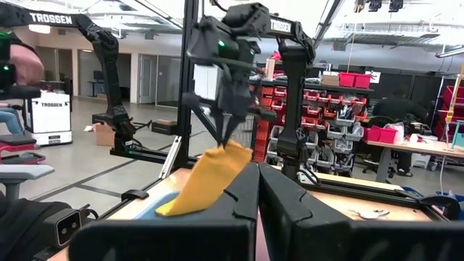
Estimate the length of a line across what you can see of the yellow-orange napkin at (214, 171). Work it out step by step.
Physical span ≈ 19.4 cm
Endpoints: (177, 215), (238, 143)
Span in pixels = √((238 − 177)² + (215 − 143)²) = 94 px
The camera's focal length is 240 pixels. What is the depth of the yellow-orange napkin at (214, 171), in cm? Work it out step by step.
Distance from the camera = focal length × physical span ÷ span in pixels = 240 × 19.4 ÷ 94 = 49.5 cm
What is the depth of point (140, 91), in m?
4.885
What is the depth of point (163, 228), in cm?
3.5
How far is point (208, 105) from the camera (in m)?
0.441
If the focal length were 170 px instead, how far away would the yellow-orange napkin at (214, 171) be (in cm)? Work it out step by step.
Distance from the camera = focal length × physical span ÷ span in pixels = 170 × 19.4 ÷ 94 = 35.1 cm
